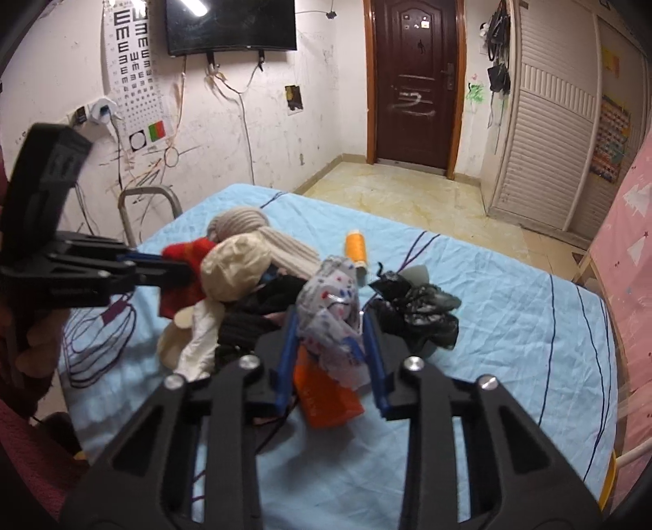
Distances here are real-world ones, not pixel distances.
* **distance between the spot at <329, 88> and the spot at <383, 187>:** 1.05 m
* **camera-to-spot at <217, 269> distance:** 0.14 m
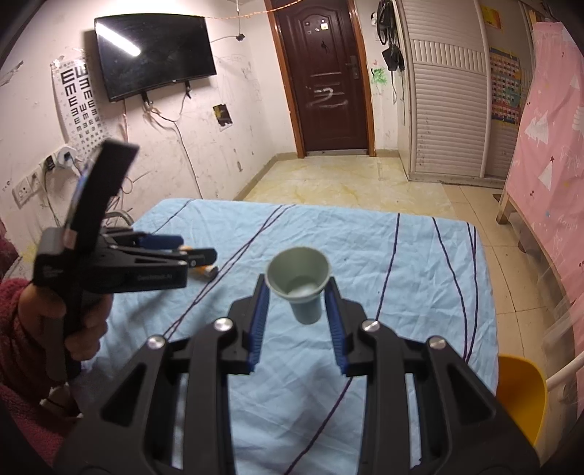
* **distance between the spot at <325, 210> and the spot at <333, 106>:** 2.30 m
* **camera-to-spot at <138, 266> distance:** 0.12 m
